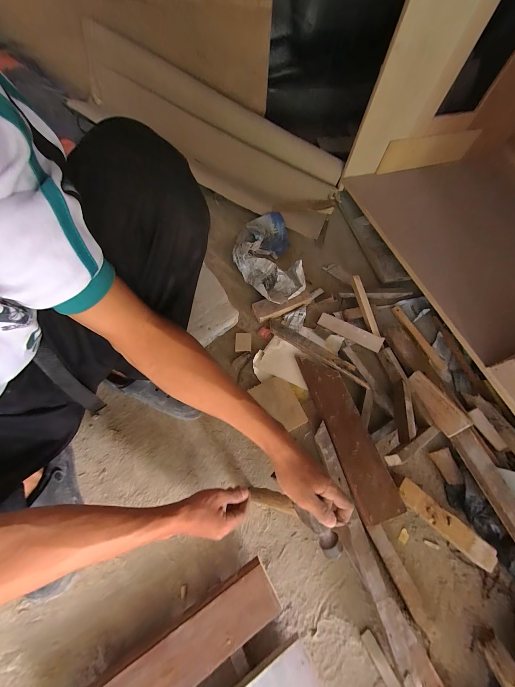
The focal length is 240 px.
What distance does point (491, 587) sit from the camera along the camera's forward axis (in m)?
0.452

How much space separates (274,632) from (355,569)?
0.179 m

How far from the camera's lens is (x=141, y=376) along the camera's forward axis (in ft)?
1.581

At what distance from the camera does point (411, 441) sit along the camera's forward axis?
1.585ft

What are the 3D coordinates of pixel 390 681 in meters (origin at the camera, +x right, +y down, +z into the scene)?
(0.223, 0.567, 0.395)

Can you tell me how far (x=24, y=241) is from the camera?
169mm

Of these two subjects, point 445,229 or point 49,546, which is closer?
point 49,546

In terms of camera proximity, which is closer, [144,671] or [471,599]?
[144,671]

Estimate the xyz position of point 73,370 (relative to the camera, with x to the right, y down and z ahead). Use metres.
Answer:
(-0.280, 0.041, 0.357)

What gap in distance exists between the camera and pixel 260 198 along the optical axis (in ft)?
2.781

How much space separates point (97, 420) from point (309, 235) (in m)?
0.826

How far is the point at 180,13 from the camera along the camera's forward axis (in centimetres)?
65.2

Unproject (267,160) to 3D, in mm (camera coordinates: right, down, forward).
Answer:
(35, -645, 829)

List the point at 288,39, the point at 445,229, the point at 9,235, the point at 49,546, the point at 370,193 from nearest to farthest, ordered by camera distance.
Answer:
the point at 9,235 → the point at 49,546 → the point at 288,39 → the point at 370,193 → the point at 445,229

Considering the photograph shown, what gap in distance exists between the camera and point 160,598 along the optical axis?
17.06 inches

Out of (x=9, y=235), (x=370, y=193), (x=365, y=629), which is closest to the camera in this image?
(x=9, y=235)

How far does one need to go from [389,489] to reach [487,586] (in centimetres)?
25.5

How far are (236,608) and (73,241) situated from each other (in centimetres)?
58.7

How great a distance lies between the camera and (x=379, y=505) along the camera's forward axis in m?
0.459

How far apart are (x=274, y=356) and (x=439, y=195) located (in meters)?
1.160

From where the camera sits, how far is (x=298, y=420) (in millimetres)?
555

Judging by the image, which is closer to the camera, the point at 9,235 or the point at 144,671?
the point at 9,235

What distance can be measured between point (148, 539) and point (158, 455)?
7.87 inches
